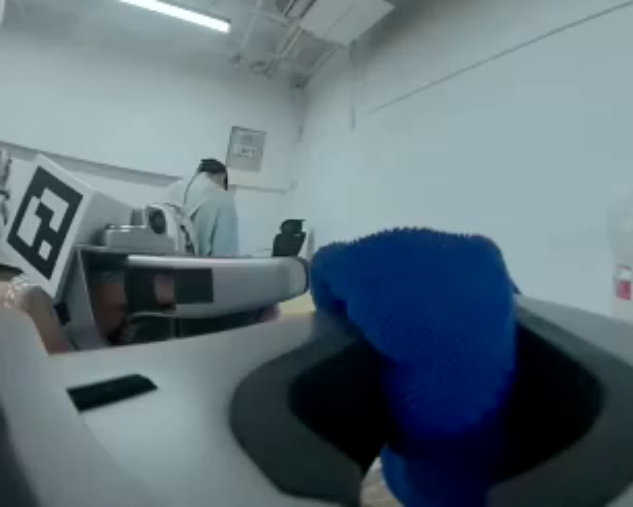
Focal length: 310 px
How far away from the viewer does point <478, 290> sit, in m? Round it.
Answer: 0.08 meters
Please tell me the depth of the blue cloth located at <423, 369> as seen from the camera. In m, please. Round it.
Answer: 0.08 meters
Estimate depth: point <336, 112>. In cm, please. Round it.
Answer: 307 centimeters
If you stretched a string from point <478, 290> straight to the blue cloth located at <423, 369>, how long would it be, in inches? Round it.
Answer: 1 inch
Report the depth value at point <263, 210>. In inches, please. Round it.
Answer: 175 inches
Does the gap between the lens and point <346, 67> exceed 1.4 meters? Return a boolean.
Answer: True
